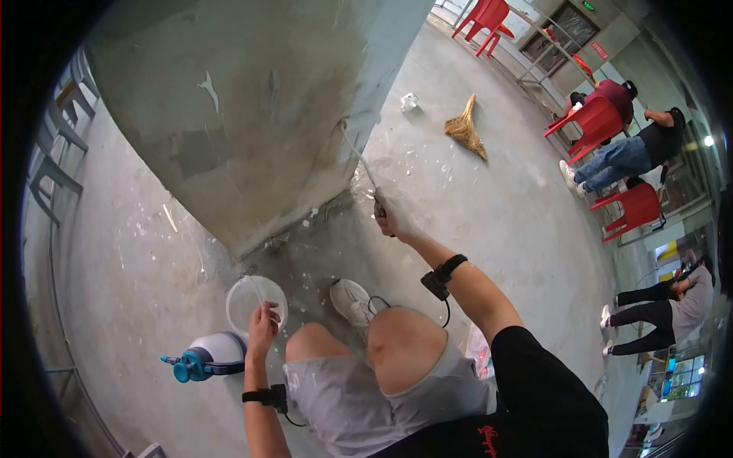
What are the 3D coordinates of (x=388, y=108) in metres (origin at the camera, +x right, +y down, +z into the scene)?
(0.045, -0.702, 1.090)

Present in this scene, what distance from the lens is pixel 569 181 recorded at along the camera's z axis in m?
1.557

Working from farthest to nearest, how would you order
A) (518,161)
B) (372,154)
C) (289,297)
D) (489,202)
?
(518,161), (489,202), (372,154), (289,297)

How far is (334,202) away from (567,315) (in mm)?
1588

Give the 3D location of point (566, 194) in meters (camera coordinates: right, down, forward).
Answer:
(1.639, -0.424, 1.546)

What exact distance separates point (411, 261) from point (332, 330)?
383 millimetres

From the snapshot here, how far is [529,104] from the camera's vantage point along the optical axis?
1947mm

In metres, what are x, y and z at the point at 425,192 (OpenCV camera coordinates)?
(0.201, -0.219, 1.007)

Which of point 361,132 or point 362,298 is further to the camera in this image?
point 362,298

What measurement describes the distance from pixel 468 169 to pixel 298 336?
44.13 inches

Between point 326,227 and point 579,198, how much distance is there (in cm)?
227.3

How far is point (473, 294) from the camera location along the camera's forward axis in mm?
388

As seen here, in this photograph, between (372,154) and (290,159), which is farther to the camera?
(372,154)

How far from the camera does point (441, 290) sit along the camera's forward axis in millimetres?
483

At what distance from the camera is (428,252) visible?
47.2 cm

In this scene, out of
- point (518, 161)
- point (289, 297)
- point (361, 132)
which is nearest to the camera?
point (361, 132)

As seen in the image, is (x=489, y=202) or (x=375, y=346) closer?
(x=375, y=346)

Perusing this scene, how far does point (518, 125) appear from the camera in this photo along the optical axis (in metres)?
1.614

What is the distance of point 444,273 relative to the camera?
17.48 inches

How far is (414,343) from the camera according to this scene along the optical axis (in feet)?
0.814

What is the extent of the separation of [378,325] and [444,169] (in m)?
0.960

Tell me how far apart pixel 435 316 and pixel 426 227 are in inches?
14.10

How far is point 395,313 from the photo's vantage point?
30.7cm
